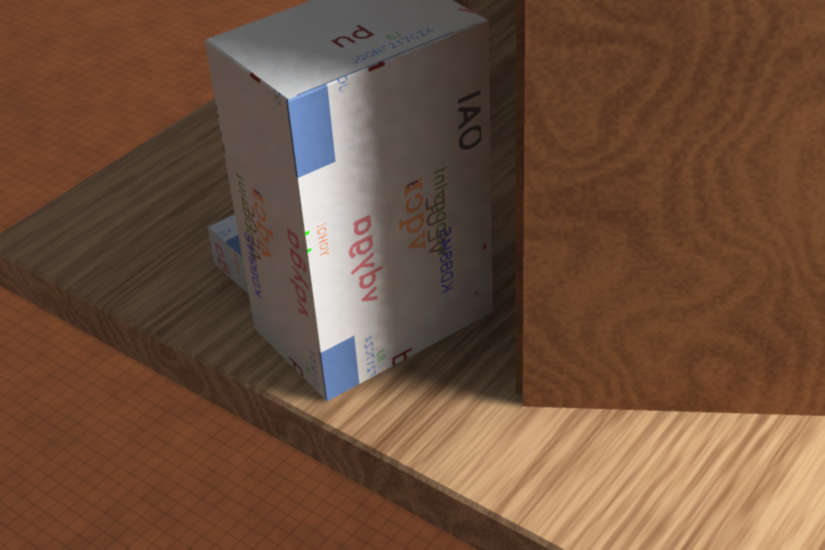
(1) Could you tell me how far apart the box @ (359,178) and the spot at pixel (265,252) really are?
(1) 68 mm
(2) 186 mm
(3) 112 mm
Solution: 1
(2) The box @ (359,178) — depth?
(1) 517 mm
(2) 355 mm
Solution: 1
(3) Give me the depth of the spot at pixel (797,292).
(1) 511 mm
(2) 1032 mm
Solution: 1
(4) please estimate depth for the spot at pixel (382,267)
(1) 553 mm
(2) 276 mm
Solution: 1
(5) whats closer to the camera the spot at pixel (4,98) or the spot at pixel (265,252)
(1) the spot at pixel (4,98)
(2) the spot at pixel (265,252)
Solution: 2
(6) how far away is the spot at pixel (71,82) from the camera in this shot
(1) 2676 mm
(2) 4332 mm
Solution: 1
